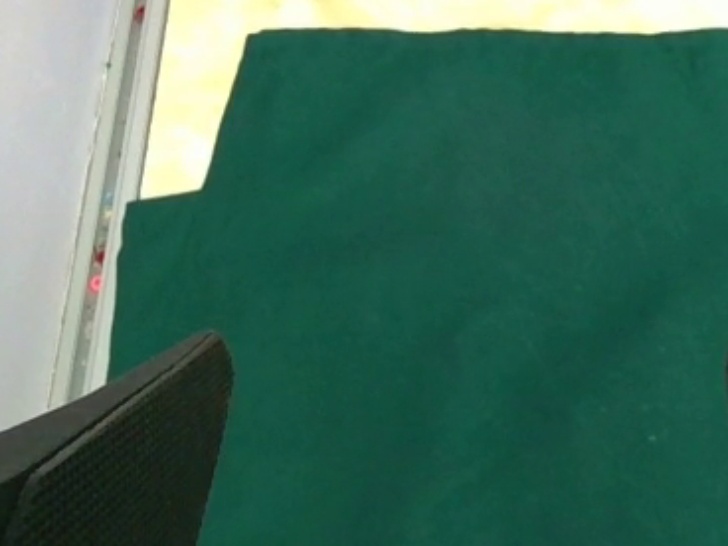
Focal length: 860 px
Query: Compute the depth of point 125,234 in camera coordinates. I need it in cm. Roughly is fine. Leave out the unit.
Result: 47
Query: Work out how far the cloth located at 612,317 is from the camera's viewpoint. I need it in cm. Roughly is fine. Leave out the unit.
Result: 38
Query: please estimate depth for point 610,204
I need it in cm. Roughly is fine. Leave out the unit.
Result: 40
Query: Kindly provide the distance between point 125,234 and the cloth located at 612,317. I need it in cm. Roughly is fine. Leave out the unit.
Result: 25
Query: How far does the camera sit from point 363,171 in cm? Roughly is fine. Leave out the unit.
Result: 44
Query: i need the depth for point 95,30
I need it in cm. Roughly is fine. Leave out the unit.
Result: 55
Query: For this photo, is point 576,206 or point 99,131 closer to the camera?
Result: point 576,206
